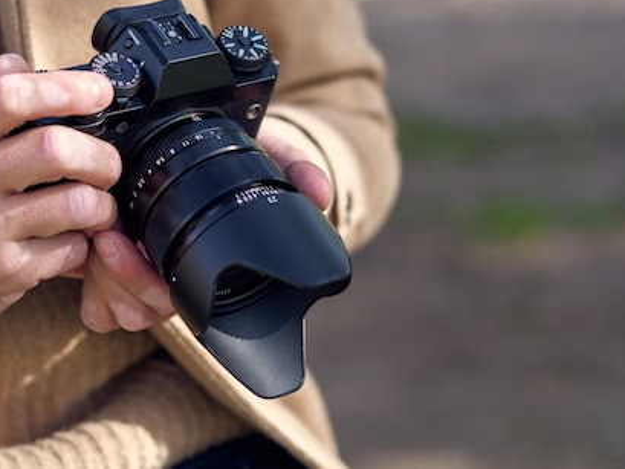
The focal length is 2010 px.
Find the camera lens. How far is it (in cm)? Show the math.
Pixel: (196, 193)
Edges: (190, 115), (217, 309)
Size in the image = sqrt((217 - 190)**2 + (309 - 115)**2) = 196 px
True size ~ 7.8 cm
Distance from the camera = focal length * true size / size in the image = 2010 * 7.8 / 196 = 80.0 cm
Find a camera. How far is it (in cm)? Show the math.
Pixel: (211, 187)
Edges: (138, 6), (294, 388)
Size in the image = sqrt((294 - 138)**2 + (388 - 6)**2) = 413 px
True size ~ 16.5 cm
Distance from the camera = focal length * true size / size in the image = 2010 * 16.5 / 413 = 80.3 cm
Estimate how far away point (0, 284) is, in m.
0.807
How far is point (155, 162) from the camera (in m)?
0.806
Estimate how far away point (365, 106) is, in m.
1.061
